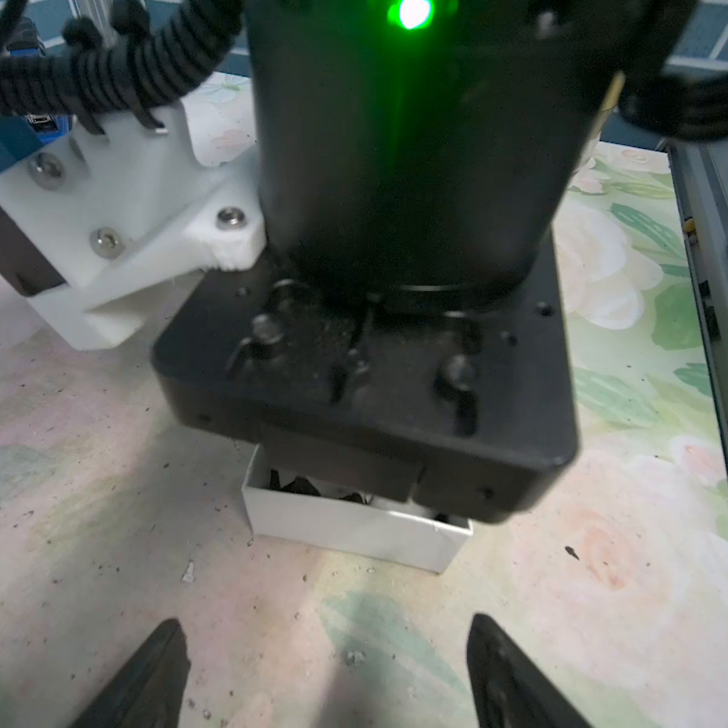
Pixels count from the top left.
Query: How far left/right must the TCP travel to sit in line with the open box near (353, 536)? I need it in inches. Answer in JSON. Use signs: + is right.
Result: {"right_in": 0.4}
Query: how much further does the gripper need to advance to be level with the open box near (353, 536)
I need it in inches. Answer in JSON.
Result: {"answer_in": 1.4}
